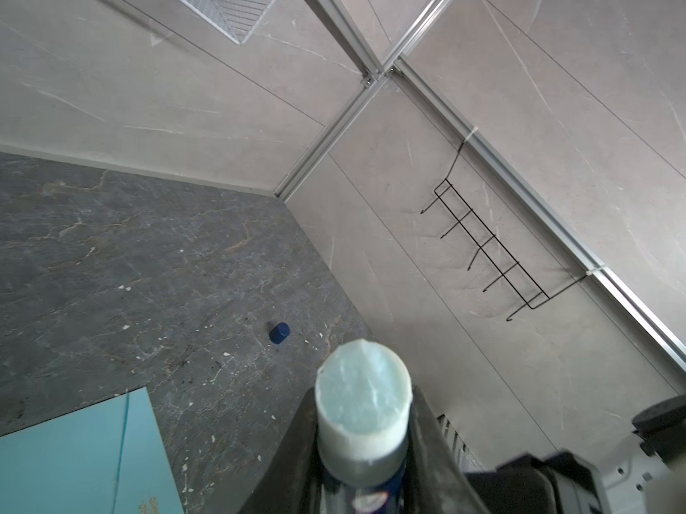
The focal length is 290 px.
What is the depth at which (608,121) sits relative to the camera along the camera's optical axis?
526mm

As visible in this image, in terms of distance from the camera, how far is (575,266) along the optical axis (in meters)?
0.573

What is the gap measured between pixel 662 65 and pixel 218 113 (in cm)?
85.1

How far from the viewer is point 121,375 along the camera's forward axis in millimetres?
330

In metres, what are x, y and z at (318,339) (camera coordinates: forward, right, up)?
(0.584, -0.045, -0.151)

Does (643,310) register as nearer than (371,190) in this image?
Yes

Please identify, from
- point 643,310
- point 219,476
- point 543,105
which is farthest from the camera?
point 543,105

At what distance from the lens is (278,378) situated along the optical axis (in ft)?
1.512

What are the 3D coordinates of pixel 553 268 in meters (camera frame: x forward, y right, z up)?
(0.592, 0.460, -0.023)

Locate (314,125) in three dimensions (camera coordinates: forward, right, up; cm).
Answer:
(76.0, -7.2, 32.8)

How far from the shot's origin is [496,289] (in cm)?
65.1

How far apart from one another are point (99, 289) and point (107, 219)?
114 millimetres

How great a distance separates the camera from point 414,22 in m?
0.670

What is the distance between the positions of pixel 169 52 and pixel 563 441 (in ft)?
3.316

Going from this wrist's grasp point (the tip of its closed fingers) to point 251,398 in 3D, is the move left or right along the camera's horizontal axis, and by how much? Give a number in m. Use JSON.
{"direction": "left", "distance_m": 0.130}

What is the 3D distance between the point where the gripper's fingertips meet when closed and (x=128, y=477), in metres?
0.307

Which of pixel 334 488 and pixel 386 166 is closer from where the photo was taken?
pixel 334 488

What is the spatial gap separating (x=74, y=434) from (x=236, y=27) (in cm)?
43.7

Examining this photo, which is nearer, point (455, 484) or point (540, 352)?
point (455, 484)

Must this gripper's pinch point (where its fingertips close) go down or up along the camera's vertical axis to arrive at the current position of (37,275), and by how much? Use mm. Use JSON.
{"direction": "up", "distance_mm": 28}

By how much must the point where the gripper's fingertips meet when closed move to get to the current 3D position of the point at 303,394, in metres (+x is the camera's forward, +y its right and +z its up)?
(0.380, -0.068, -0.158)

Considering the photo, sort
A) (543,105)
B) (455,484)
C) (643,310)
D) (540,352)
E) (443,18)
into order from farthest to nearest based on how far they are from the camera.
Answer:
(443,18), (540,352), (543,105), (643,310), (455,484)

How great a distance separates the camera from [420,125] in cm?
70.2

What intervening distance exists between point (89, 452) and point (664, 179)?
913 millimetres

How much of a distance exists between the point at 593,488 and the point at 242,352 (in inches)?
16.38

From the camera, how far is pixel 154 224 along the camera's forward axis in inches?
18.96

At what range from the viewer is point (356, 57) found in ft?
2.120
